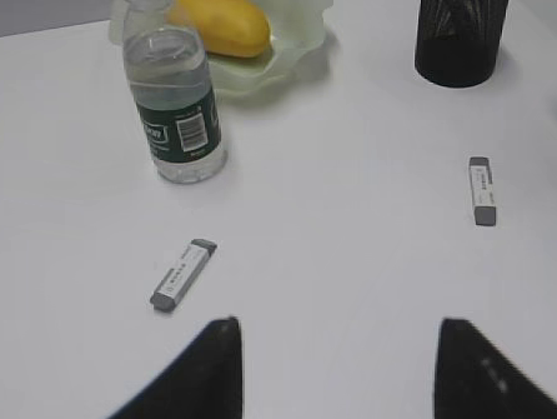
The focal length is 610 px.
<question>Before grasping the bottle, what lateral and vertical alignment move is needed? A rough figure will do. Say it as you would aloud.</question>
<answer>Left: one hundred fourteen millimetres, then up: four millimetres</answer>
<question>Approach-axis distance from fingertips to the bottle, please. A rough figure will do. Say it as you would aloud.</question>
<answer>Three hundred thirty-one millimetres</answer>
